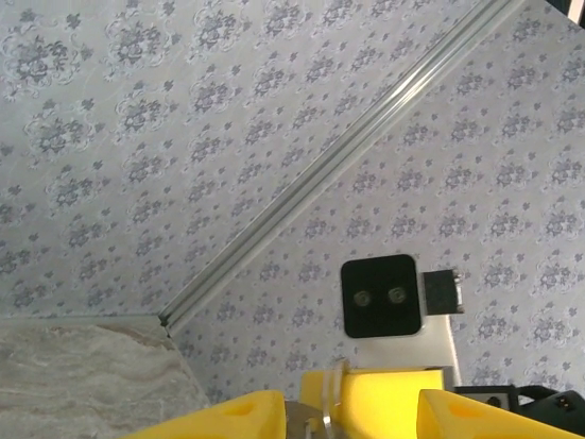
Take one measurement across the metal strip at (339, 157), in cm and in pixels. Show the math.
Actual size ≈ 4.8 cm
Edges: (329, 147), (347, 166)
Size in the image = sqrt((347 - 329)^2 + (166 - 147)^2) = 26 px
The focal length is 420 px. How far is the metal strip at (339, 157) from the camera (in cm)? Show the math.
Depth = focal length * actual size / size in the image = 420 * 4.8 / 26 = 77.5 cm
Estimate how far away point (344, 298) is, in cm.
21.5
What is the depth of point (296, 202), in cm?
82.3
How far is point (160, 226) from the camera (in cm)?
66.1
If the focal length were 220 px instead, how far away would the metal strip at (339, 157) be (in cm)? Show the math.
Depth = focal length * actual size / size in the image = 220 * 4.8 / 26 = 40.6 cm
